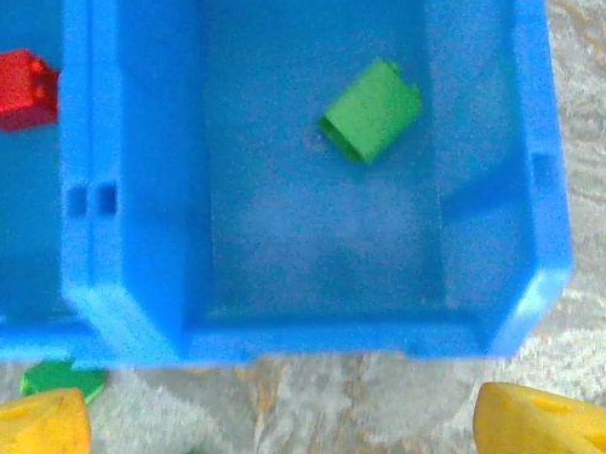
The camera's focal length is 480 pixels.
### Putting the red lego at (9,91) and the green lego at (372,125) in a lunchbox without changing their sideways order in the image, on which side does the green lego at (372,125) end up: left or right?
right

### If x runs from the photo's left edge rightward, is the red lego at (9,91)'s x minus the green lego at (372,125)'s x negative?
yes

